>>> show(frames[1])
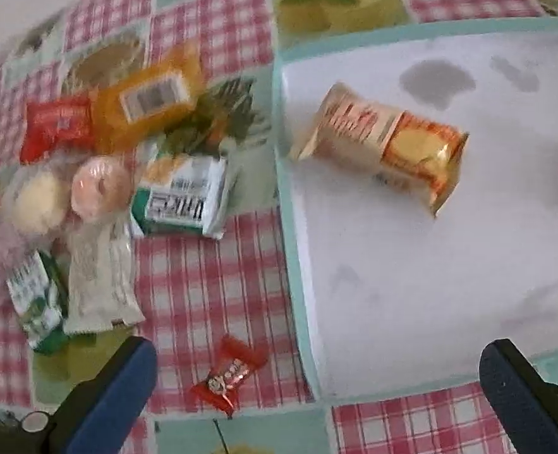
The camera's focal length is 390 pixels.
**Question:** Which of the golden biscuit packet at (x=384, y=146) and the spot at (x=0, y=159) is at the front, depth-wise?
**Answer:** golden biscuit packet at (x=384, y=146)

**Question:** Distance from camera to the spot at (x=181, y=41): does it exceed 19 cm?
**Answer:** yes

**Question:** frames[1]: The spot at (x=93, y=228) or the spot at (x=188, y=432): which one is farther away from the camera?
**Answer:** spot at (x=93, y=228)

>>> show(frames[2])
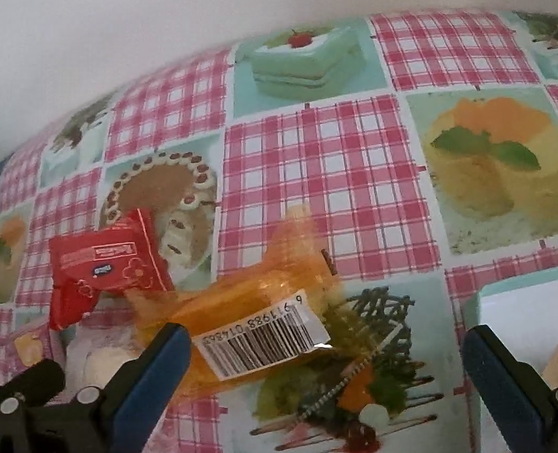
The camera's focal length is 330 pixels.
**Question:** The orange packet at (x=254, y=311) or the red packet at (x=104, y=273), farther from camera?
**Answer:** red packet

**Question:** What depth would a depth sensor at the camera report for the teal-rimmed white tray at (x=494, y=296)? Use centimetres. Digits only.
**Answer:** 12

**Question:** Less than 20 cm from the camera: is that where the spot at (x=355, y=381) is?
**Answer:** yes

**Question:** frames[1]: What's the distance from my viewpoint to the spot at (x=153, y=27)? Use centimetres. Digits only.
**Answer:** 36

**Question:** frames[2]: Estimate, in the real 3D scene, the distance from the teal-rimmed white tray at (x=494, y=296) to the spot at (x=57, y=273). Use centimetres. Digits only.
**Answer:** 24

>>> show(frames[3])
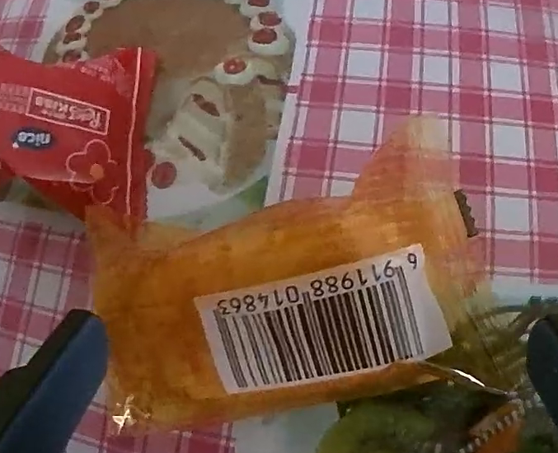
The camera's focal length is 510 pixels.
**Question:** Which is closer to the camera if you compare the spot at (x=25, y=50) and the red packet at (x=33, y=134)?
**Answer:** red packet at (x=33, y=134)

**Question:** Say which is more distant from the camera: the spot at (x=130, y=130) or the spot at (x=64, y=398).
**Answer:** spot at (x=130, y=130)

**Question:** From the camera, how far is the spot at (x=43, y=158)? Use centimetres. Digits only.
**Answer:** 14

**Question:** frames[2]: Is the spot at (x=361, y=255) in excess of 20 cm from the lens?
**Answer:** no

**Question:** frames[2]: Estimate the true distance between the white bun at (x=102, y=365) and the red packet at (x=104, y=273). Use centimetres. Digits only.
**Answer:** 5

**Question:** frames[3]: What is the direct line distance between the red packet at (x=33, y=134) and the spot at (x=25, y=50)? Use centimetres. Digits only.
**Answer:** 10

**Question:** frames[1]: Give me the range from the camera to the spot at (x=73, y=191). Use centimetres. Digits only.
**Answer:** 26

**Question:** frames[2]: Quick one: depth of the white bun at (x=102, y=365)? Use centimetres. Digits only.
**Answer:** 16

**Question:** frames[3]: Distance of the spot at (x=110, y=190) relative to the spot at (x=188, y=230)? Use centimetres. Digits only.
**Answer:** 3

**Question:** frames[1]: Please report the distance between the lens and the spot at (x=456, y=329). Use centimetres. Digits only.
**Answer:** 20

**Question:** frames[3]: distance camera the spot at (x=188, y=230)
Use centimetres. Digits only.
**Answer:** 16

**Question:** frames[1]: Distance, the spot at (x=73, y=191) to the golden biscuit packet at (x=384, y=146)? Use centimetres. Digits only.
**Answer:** 22

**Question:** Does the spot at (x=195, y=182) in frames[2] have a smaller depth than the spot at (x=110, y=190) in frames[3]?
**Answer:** no

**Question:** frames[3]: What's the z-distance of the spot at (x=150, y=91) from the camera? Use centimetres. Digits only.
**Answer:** 18

